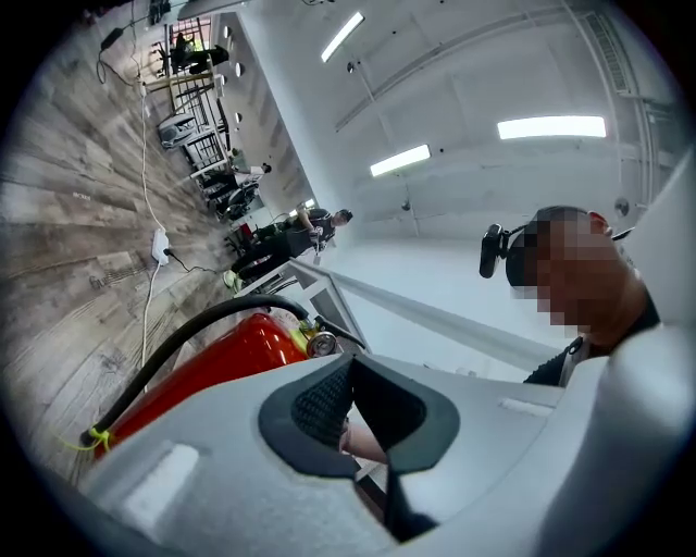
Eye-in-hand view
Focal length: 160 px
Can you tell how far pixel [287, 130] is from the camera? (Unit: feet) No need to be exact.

9

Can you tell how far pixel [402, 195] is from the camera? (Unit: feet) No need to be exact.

9

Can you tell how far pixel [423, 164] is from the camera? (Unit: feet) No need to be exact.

8

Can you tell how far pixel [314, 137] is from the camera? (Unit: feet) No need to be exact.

10

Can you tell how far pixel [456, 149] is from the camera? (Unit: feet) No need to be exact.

6

